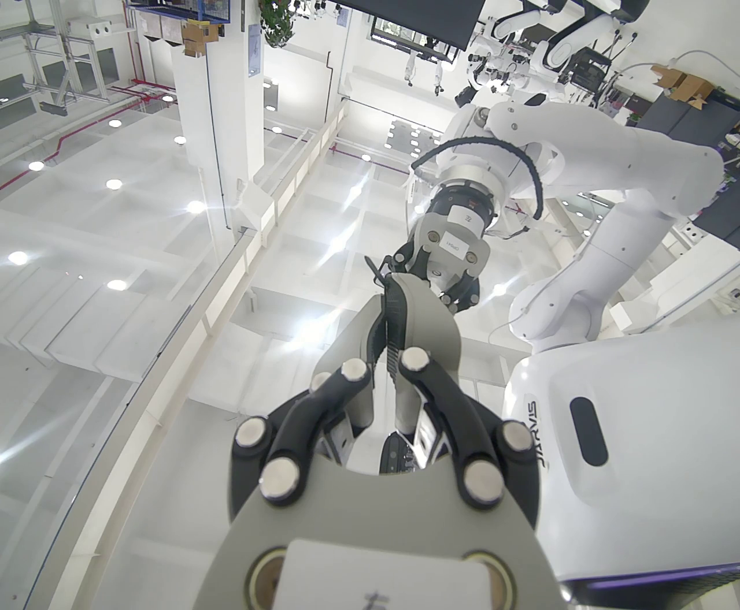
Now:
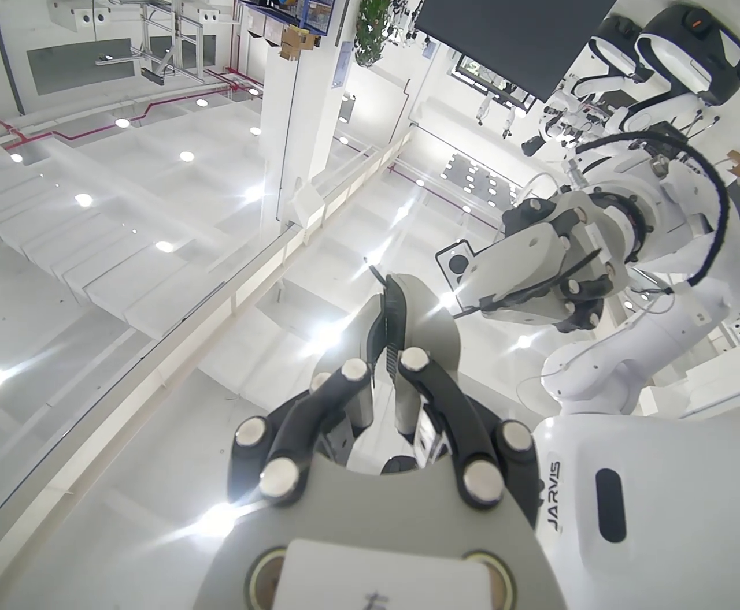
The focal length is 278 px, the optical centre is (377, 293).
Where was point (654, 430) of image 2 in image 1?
[615, 351]
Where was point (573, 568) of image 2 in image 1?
[567, 499]
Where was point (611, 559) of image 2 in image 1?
[598, 483]
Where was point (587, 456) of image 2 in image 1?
[559, 389]
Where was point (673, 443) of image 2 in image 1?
[635, 359]
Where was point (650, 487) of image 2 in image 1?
[621, 406]
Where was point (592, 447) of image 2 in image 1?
[562, 380]
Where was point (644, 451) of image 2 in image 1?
[609, 373]
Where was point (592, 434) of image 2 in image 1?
[560, 368]
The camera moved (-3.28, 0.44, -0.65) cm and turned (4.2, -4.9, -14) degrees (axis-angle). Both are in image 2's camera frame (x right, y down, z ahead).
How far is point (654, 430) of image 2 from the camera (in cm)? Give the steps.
In image 1: (615, 351)
Lens distortion: too large to triangulate
Depth ≈ 30.0 cm
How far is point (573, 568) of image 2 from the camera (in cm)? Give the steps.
In image 1: (567, 499)
Lens distortion: too large to triangulate
Depth ≈ 24.4 cm
